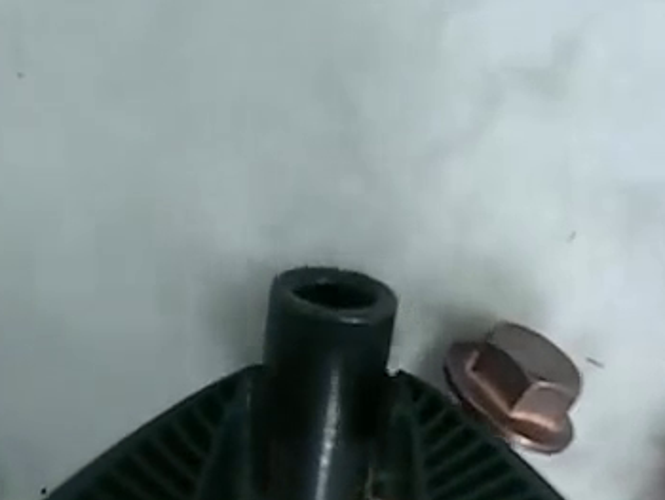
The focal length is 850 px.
How far is the surface at (293, 227) from where the picture was taken? Answer in a sentence.
Answer: The surface at (293, 227) sits 11.7 cm from the camera.
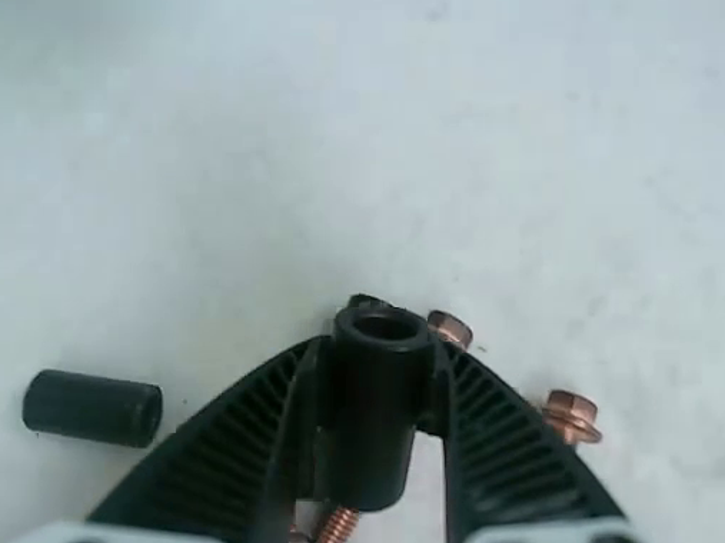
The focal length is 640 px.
How far is the upright black sleeve at pixel (382, 393) from where the picture was taken? Answer in a sentence.
Answer: The upright black sleeve at pixel (382, 393) sits 12.1 cm from the camera.
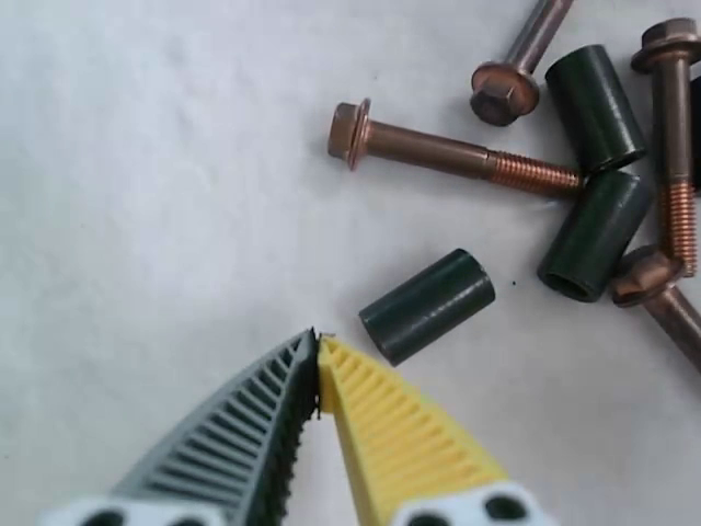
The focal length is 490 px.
How far is the surface at (352, 48) from where the picture was taken? Answer in a sentence.
Answer: The surface at (352, 48) sits 16.0 cm from the camera.
